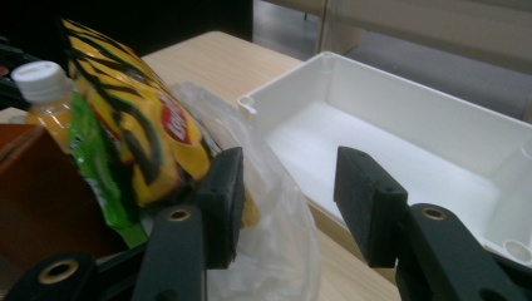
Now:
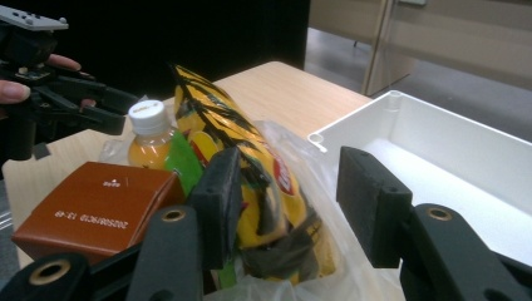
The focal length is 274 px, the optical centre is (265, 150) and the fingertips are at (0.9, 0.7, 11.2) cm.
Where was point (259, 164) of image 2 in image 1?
[136, 108]
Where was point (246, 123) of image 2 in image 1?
[145, 77]
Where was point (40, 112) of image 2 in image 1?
out of view
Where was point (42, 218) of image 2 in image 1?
out of view
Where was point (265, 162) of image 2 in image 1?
[146, 107]
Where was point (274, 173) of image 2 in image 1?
[160, 120]
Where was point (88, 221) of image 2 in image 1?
out of view
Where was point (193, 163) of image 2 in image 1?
[94, 126]
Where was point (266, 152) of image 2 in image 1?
[155, 100]
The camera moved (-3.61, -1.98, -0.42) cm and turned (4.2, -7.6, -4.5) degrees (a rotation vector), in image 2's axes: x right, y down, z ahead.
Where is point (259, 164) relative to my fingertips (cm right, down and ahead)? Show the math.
In image 1: (136, 108)
Lens distortion: small
Without the rotation = (136, 108) rotated by (-4.2, 7.6, 4.5) degrees = (182, 122)
Disparity in x = 182 − 259 = -77 px
Pixels from centre = 182 − 265 = -83 px
Depth = (focal length × move right − pixels from centre × move ahead) / disparity = (274 × (-3.61) − (-83) × (-0.42)) / (-77) = (-989.14 − 34.86) / (-77) = -1024 / (-77) = 13.3 cm
Right of the camera = (x − centre x) × depth / focal length = (259 − 265) × 13.3 / 274 = -0.3 cm
Down from the camera = (y − centre y) × depth / focal length = (164 − 150) × 13.3 / 274 = 0.7 cm
Offset = (right, down, depth) − fingertips = (-0.3, 0.7, 13.3) − (0.9, 0.7, 11.2) = (-1.2, 0.0, 2.1) cm
Between the fingers? no
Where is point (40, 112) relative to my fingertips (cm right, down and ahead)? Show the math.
In image 1: out of view, so can't triangulate
Depth ≈ 25.0 cm
Right of the camera ≈ -20.8 cm
Down from the camera ≈ -3.6 cm
Offset = (right, down, depth) − fingertips = (-20.8, -3.6, 25.0) − (0.9, 0.7, 11.2) = (-21.7, -4.3, 13.8) cm
Between the fingers? no
